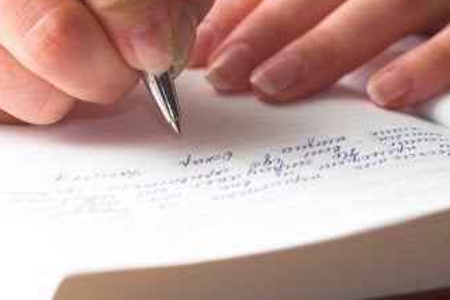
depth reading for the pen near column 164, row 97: 18.4 inches
